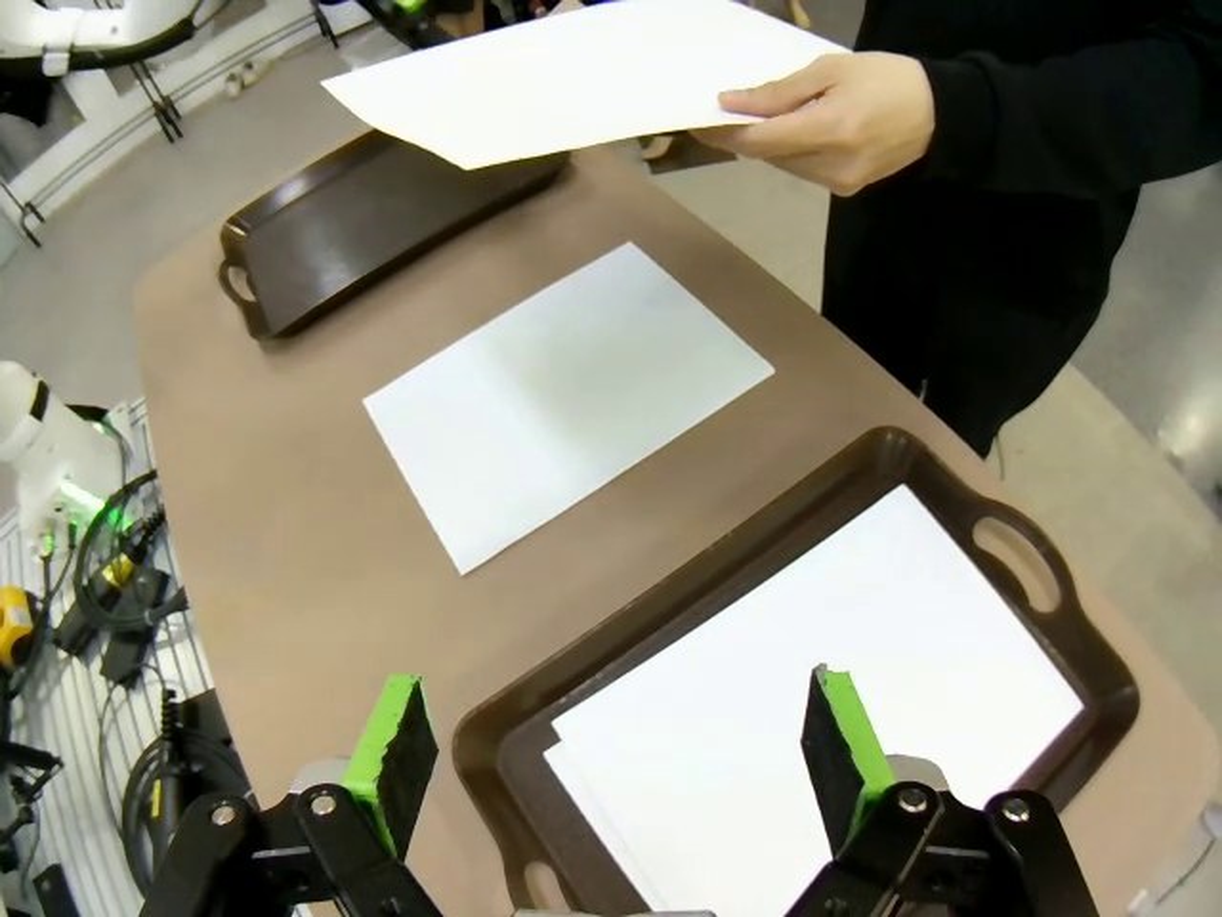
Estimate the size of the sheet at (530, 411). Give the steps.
Physical size ≈ 29.5 cm
Edges: (411, 488), (701, 303)
Size in pixels = sqrt((701 - 411)^2 + (488 - 303)^2) = 344 px
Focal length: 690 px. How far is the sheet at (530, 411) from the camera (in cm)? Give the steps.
Depth = focal length * physical size / size in pixels = 690 * 29.5 / 344 = 59.2 cm
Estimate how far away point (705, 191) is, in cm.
201.7
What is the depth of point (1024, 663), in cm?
39.9
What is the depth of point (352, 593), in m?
0.504
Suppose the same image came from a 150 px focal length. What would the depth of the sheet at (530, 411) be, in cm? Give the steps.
Depth = focal length * physical size / size in pixels = 150 * 29.5 / 344 = 12.9 cm
